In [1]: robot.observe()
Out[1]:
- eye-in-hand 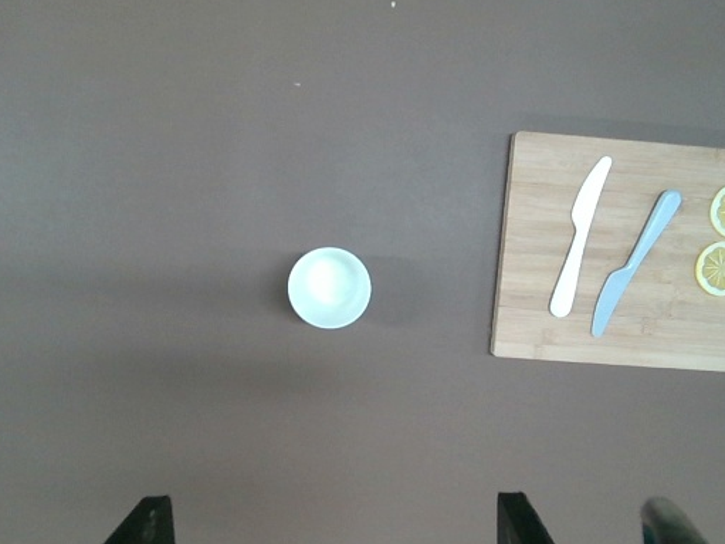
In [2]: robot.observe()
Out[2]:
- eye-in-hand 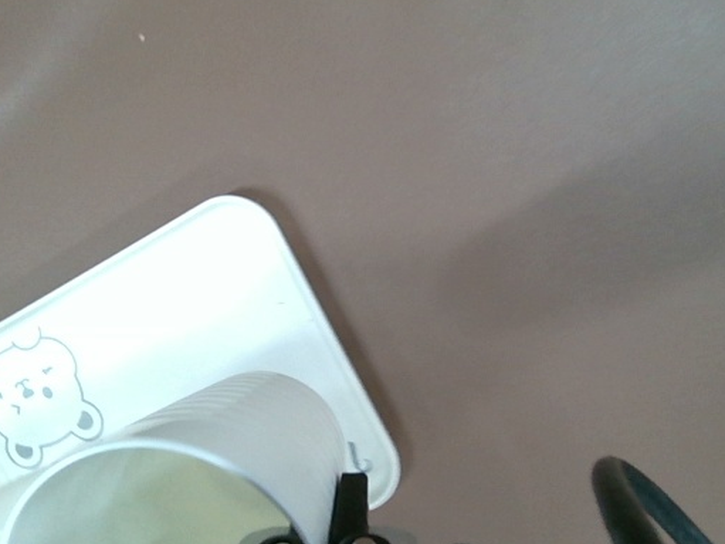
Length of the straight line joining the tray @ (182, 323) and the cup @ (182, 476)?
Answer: About 8 inches apart.
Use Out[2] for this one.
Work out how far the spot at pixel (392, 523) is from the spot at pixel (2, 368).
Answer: approx 12 inches
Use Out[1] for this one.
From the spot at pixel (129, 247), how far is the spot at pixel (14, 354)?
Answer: About 7 inches apart.
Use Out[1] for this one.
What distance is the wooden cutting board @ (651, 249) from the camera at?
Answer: Estimated at 23 inches.
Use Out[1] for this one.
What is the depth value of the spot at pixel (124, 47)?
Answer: Looks like 23 inches.
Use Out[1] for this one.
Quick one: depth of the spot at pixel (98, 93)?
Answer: Somewhere near 23 inches.
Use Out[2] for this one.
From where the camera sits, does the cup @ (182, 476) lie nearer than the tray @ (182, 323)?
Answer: yes
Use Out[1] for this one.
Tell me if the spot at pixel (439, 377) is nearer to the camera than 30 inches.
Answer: yes
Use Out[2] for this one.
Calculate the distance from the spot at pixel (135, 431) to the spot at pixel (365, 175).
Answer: Around 9 inches, point to point.
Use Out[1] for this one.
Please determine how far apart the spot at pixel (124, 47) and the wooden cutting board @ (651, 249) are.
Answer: Around 23 inches.
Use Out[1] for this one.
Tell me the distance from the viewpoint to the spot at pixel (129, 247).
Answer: It's roughly 23 inches from the lens.
